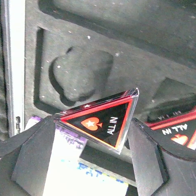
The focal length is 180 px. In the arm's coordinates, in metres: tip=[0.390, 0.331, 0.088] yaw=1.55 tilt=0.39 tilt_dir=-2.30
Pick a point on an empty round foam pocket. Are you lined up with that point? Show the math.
Empty round foam pocket: at (80, 77)
Where the gripper would land: (91, 119)
Offset right in the image ≈ -0.023 m
Offset up in the image ≈ 0.016 m
Image right, in the arm's axes = (cos(yaw), sin(yaw)) = (cos(1.55), sin(1.55)) = (0.021, 1.000)
Image up, in the arm's axes = (-sin(yaw), cos(yaw)) = (-1.000, 0.021)
Move = offset right × image right + offset up × image up = -0.023 × (0.021, 1.000) + 0.016 × (-1.000, 0.021) = (-0.016, -0.023) m
New position = tip + move = (0.390, 0.331) + (-0.016, -0.023) = (0.374, 0.308) m
Distance to move = √((-0.016)² + (-0.023)²) = 0.028 m
Lined up (within 0.02 m)? 0.028 ≥ 0.02, so no
